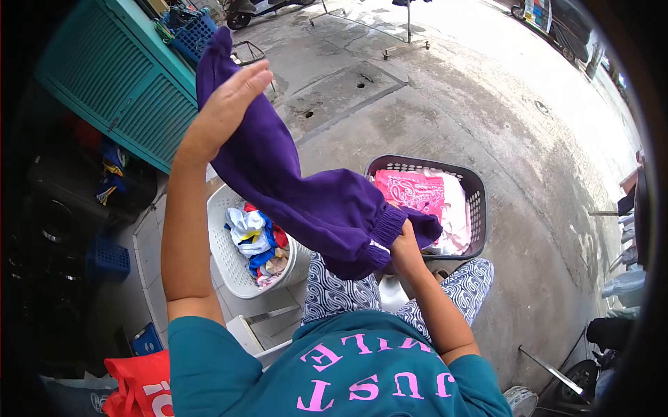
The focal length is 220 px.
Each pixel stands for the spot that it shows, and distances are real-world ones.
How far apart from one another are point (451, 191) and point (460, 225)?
0.12m

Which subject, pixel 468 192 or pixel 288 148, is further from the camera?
pixel 468 192

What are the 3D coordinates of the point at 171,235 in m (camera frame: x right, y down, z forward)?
(-0.170, 0.020, 0.192)

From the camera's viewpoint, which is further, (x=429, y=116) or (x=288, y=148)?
(x=429, y=116)

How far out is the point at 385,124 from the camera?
46.95 inches

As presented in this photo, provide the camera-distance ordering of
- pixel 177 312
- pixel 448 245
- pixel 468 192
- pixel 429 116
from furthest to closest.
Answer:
1. pixel 429 116
2. pixel 468 192
3. pixel 448 245
4. pixel 177 312

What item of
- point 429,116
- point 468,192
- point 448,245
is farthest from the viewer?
point 429,116

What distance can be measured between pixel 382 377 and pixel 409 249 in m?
0.18

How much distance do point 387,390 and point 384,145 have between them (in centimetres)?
118.6

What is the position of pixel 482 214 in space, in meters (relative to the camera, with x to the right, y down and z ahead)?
(0.520, -0.010, 0.572)

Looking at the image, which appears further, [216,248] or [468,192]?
[216,248]

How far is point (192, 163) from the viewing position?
0.18 m

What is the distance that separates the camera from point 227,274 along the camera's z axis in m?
0.72

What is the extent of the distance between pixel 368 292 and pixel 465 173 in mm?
545

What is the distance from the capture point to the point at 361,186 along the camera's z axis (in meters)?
0.29

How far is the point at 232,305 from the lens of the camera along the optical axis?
1.08 meters

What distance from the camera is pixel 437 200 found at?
620 mm

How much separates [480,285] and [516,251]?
0.75 meters

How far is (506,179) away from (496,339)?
3.011ft

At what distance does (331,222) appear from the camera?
0.28 m

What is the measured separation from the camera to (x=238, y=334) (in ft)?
1.66

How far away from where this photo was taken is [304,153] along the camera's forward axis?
48.65 inches

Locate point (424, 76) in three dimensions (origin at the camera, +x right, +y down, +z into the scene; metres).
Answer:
(0.804, -1.148, 1.322)
